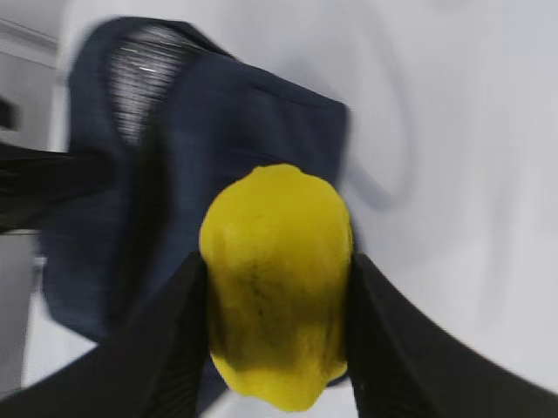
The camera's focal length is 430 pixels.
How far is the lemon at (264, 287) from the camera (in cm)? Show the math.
Physical size ≈ 3.4 cm
Edge pixels: (209, 287), (345, 287)
Size in the image = 345 − 209 = 136 px
Depth = focal length × physical size / size in the image = 430 × 3.4 / 136 = 10.8 cm
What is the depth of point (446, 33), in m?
0.34
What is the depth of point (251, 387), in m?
0.11
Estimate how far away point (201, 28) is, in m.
0.48
